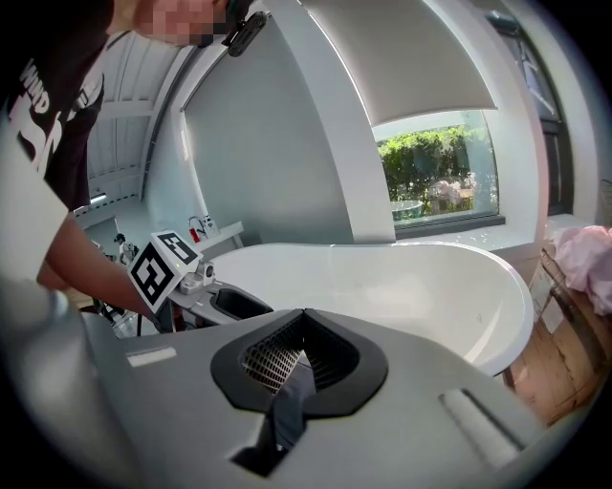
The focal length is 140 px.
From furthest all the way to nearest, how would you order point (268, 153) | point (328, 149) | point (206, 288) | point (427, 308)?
1. point (268, 153)
2. point (328, 149)
3. point (427, 308)
4. point (206, 288)

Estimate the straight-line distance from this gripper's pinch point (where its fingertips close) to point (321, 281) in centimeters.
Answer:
71.8

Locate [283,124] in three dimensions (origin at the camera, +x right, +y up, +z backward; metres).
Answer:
(-0.149, 0.729, -0.762)

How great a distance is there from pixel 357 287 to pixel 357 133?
28.95 inches

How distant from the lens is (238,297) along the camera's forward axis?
0.698 feet

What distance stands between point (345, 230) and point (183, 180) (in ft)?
5.795

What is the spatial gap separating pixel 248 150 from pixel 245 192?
1.082 feet

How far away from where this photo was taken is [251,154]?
3.072 ft

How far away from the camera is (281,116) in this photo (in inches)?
29.29

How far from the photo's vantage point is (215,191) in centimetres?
126.4

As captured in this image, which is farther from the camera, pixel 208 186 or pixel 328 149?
pixel 208 186

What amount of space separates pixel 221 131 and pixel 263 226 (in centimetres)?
94.1

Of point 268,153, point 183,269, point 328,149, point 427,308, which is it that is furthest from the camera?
point 268,153

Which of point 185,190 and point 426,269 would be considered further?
point 185,190

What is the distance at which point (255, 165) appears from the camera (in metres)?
0.959

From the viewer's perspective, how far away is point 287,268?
0.849 m

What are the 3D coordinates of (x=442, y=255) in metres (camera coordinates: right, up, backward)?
(0.550, -0.062, -0.463)

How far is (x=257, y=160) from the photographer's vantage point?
0.938m

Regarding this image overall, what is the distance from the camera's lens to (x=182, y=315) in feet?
0.428

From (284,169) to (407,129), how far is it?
820 millimetres

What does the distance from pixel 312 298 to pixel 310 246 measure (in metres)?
0.318

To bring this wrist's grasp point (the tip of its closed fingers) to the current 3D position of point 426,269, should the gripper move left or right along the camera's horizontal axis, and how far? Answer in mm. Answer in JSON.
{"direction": "right", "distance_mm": 519}

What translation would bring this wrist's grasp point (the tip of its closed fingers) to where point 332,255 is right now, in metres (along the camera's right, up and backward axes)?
(0.134, -0.024, -0.622)

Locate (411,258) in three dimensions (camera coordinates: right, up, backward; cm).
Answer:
(45.3, -7.8, -54.8)

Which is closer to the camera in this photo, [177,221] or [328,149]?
[328,149]

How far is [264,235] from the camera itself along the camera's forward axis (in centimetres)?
117.7

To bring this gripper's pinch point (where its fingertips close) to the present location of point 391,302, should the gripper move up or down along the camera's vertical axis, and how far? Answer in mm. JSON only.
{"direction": "down", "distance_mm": 257}
